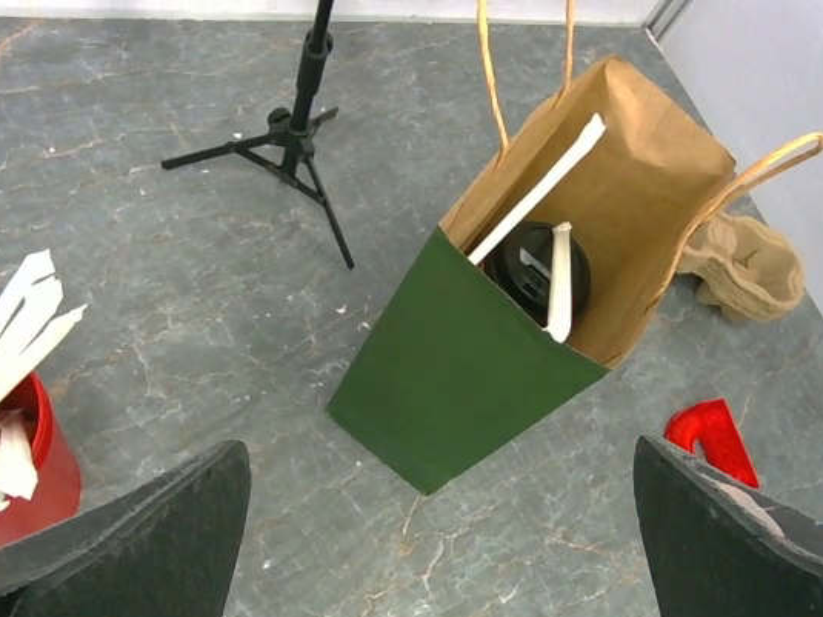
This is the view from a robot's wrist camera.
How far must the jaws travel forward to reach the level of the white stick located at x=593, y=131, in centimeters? About 33.4 centimetres.
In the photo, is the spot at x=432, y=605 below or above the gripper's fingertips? Below.
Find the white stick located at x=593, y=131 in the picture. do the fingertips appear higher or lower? Lower.
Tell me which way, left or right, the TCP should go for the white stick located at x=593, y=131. Right.
